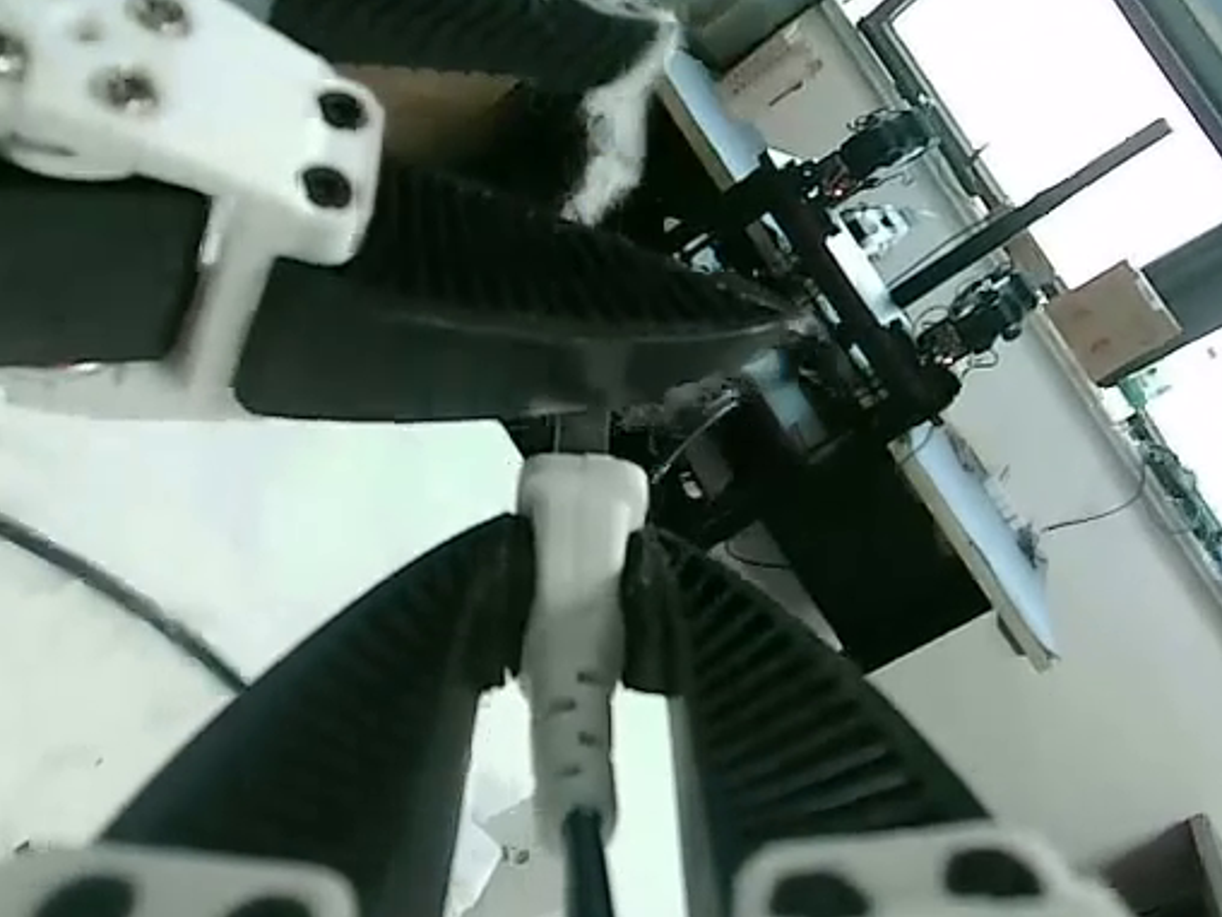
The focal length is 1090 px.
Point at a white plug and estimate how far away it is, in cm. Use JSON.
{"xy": [580, 590], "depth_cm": 12.2}
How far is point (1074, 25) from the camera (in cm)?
211.8
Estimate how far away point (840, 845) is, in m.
0.08
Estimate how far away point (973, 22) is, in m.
2.16
